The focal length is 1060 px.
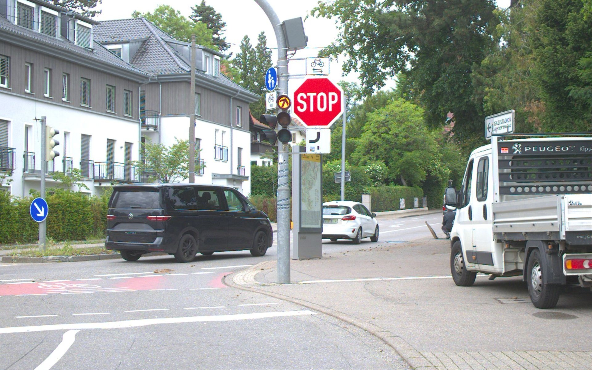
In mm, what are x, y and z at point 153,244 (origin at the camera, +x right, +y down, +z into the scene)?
(-3213, 1425, 24134)

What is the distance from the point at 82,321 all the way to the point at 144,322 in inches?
28.7

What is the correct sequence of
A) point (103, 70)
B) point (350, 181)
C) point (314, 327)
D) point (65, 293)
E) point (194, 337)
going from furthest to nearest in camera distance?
point (350, 181)
point (103, 70)
point (65, 293)
point (314, 327)
point (194, 337)

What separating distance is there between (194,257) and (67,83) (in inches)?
1208

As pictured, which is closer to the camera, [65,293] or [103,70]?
[65,293]

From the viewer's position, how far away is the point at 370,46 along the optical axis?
2947cm

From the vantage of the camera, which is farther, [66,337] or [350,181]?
[350,181]

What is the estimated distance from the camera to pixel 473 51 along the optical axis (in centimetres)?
2856

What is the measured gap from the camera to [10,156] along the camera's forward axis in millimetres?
48933

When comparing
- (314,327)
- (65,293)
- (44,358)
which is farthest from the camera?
(65,293)

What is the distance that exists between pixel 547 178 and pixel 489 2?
12.2 meters

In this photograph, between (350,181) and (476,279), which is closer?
(476,279)

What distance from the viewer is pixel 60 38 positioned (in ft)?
171

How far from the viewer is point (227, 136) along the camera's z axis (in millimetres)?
73327

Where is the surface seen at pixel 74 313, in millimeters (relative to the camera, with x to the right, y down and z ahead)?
(-2710, 1627, 13055)

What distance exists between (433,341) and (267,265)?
12.6 metres

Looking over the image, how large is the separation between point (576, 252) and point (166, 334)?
4790 millimetres

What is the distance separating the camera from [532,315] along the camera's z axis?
12016 mm

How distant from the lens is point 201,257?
25.6m

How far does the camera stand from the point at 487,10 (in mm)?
28597

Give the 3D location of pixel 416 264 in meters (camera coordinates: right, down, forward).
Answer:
(2.48, 1.67, 21.42)

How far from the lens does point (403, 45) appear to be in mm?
28963

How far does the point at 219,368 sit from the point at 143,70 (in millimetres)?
53932
